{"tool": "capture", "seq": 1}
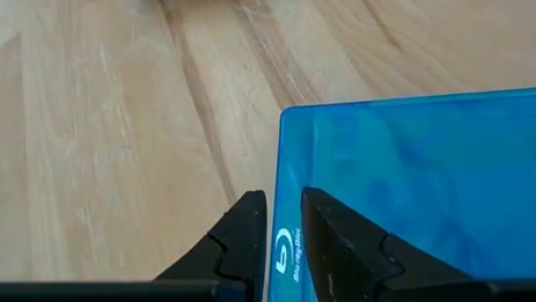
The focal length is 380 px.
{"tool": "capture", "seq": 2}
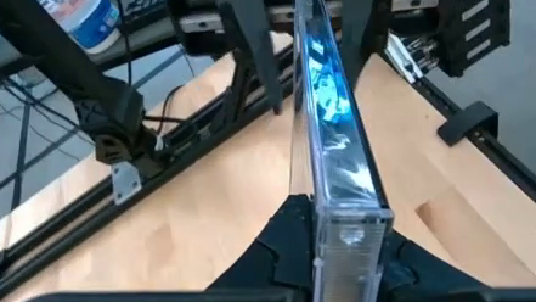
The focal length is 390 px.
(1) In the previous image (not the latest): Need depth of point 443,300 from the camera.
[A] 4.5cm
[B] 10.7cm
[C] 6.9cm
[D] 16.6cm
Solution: A
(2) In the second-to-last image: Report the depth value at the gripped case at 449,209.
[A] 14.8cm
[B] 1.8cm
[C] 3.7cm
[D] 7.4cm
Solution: A
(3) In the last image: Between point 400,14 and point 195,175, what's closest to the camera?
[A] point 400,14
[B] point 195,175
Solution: A
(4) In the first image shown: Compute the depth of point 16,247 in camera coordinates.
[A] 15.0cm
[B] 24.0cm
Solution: B
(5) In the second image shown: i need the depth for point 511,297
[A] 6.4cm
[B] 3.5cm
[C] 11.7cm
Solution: B
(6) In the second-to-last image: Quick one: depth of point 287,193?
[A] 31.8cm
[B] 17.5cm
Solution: B
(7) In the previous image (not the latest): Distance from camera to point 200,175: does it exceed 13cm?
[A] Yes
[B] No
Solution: A
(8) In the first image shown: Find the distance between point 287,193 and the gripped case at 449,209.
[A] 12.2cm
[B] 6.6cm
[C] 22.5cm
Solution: B
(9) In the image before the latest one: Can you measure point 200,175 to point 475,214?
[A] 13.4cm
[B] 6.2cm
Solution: A
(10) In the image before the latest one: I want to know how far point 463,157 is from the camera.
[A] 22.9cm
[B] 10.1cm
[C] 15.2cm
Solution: C
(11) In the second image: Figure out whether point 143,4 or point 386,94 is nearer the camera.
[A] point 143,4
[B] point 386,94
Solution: B
